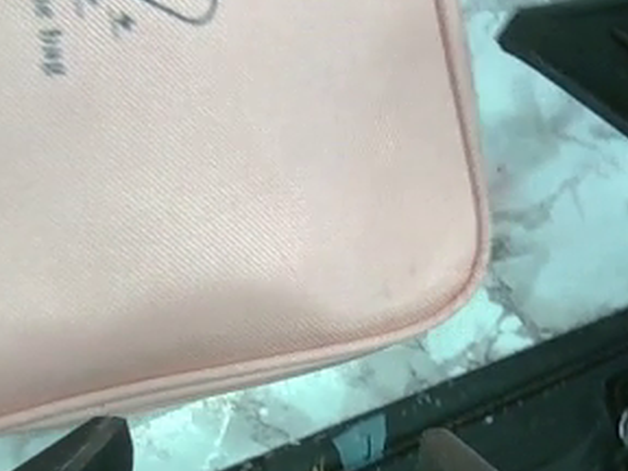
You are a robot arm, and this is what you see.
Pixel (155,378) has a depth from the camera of 11 in.
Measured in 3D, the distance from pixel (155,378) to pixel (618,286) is 15 in.
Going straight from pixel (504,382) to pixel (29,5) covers 13 in.
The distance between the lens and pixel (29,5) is 11 in.
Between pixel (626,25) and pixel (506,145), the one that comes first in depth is pixel (626,25).
